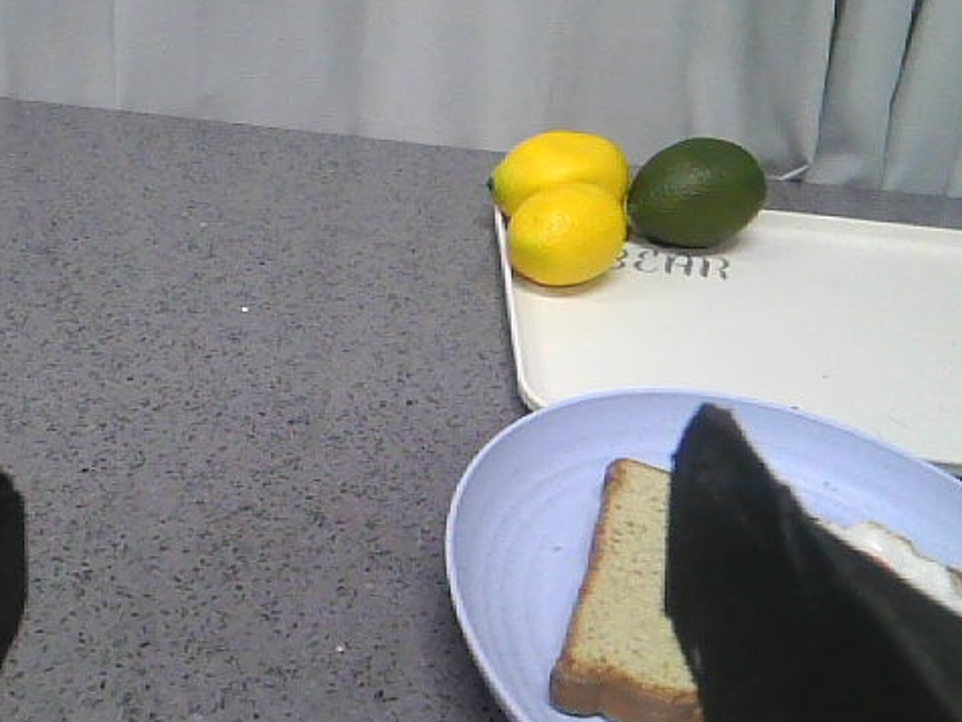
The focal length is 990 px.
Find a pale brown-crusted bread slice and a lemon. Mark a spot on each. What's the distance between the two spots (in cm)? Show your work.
Pale brown-crusted bread slice: pixel (619, 670), depth ≈ 30.5 cm
Lemon: pixel (564, 235), depth ≈ 53.8 cm
Offset in the image plane ≈ 15.1 cm
Depth offset = 53.8 - 30.5 = 23.3 cm
Distance = √(offset in the image plane² + depth offset²) = √(15.1² + 23.3²) = 27.8 cm
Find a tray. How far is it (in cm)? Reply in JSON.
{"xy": [876, 326], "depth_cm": 55.8}
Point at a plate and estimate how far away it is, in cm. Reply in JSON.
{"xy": [524, 506], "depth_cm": 38.4}
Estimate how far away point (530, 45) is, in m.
0.724
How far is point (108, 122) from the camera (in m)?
0.739
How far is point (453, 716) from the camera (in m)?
0.312
